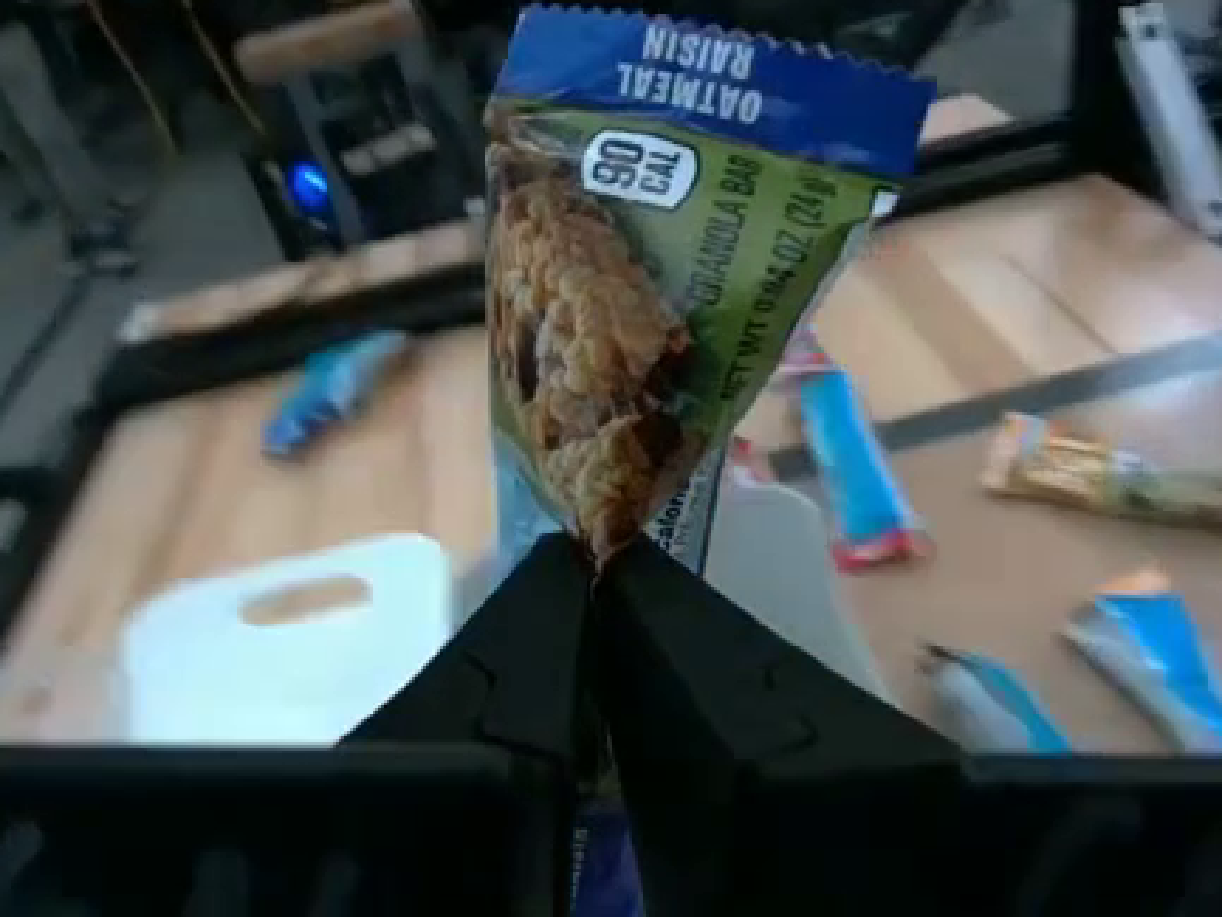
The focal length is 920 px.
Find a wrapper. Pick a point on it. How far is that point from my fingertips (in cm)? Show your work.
Where the fingertips would meet: pixel (599, 578), depth ≈ 11.0 cm
Wrapper: pixel (698, 145), depth ≈ 9.4 cm
Forward = object depth − fingertip depth = 9.4 − 11.0 = -1.6 cm
Right of the fingertips ≈ 0.9 cm
Down from the fingertips ≈ -4.7 cm
Distance = √(forward² + right² + down²) = √((-1.6)² + 0.9² + (-4.7)²) = 5.0 cm
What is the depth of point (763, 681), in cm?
6.8
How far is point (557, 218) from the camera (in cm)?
9.8
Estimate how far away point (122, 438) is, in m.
0.66
